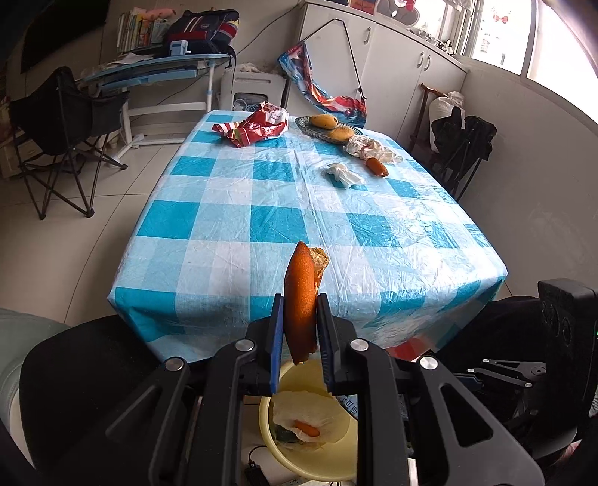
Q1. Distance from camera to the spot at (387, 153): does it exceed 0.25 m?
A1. yes

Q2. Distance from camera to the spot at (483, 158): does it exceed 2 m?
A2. no

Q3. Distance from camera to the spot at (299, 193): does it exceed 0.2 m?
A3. yes

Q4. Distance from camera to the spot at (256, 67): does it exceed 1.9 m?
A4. no

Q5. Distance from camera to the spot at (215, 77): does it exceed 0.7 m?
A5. yes

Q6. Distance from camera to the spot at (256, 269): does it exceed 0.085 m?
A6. yes

